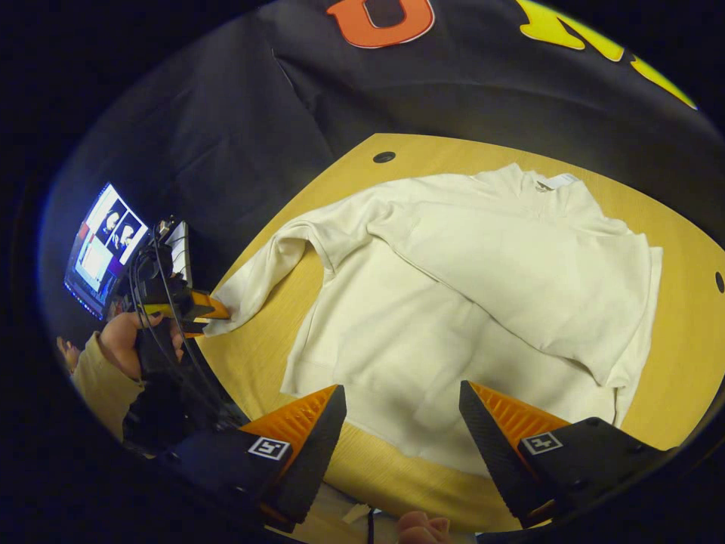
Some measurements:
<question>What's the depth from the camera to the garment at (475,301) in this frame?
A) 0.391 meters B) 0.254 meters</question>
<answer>B</answer>
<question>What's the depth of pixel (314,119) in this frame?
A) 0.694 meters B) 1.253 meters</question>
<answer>A</answer>
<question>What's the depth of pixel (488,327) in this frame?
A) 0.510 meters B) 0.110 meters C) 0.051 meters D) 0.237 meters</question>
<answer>D</answer>
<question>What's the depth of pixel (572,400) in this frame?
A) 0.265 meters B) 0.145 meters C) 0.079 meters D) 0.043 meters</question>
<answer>B</answer>
